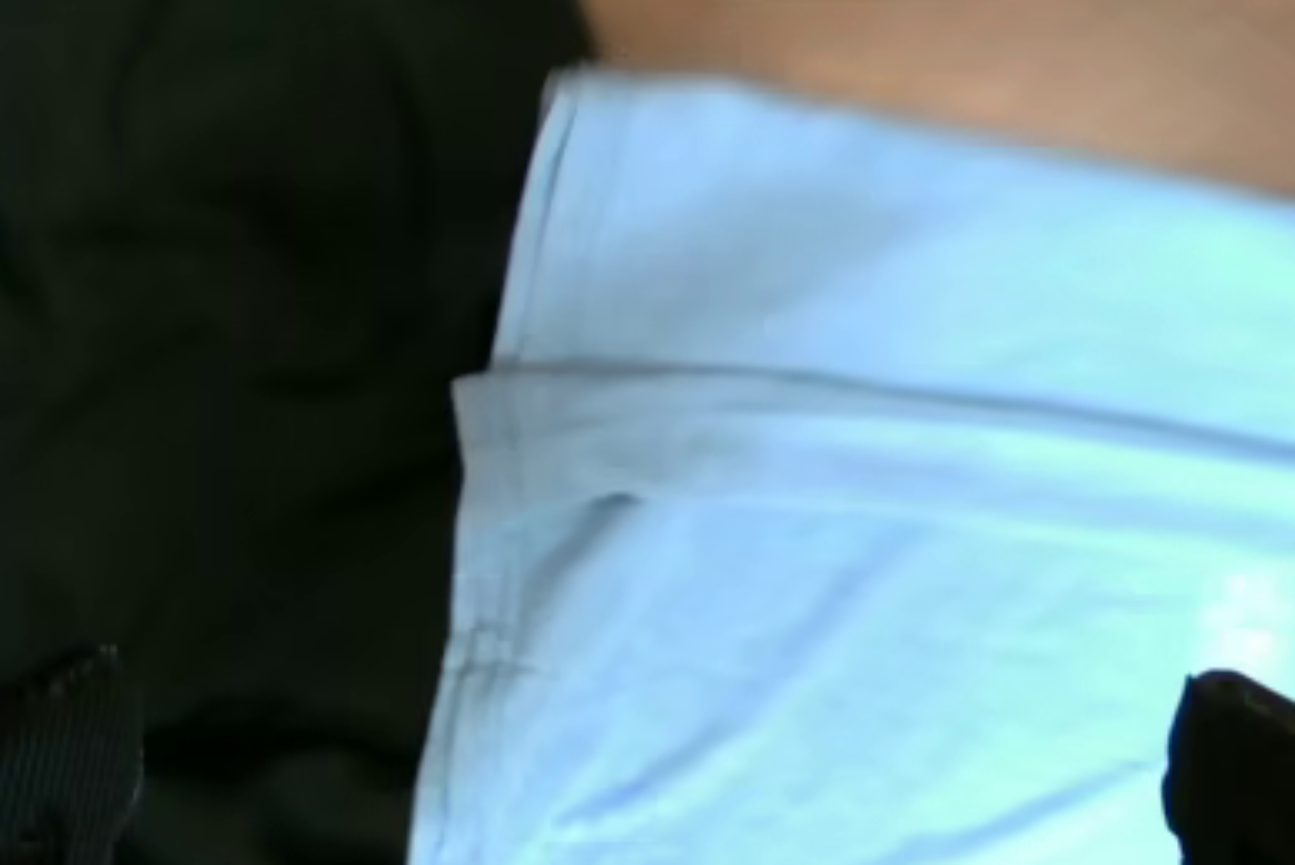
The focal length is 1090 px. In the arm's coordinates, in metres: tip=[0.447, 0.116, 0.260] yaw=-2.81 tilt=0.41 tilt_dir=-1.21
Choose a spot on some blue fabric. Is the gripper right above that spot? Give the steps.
Blue fabric: pixel (979, 432)
Spot straight below the gripper: (670, 388)
Error right in the picture ≈ 0.101 m
Error up in the picture ≈ -0.013 m
Picture right, in the arm's axes = (cos(yaw), sin(yaw)) = (cos(-2.81), sin(-2.81)) = (-0.946, -0.326)
Picture up, in the arm's axes = (-sin(yaw), cos(yaw)) = (0.326, -0.946)
Move = error right * picture right + error up * picture up = 0.101 * (-0.946, -0.326) + (-0.013) * (0.326, -0.946) = (-0.100, -0.021) m
Target = tip + move = (0.447, 0.116) + (-0.100, -0.021) = (0.347, 0.095) m
Length of the move = sqrt((-0.100)^2 + (-0.021)^2) = 0.102 m
Lined up (within 0.02 m)? 0.102 >= 0.02, so no
